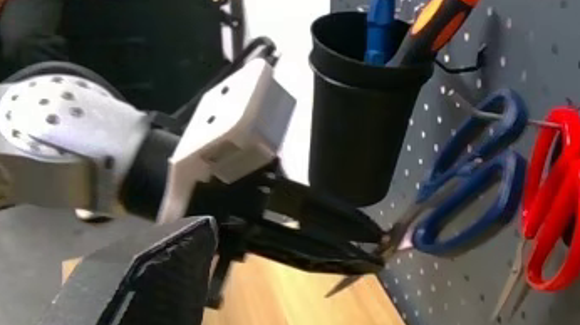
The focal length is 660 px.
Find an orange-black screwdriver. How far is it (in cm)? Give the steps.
Pixel: (436, 24)
Endpoints: (419, 14), (451, 38)
Size in the image = √((451 − 419)² + (38 − 14)²) = 40 px
True size ≈ 2.5 cm
Distance from the camera = focal length × true size / size in the image = 660 × 2.5 / 40 = 41.2 cm
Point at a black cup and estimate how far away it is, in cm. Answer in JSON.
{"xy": [362, 103], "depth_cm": 42.0}
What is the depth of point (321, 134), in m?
0.459
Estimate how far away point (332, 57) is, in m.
0.411
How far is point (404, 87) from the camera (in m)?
0.422
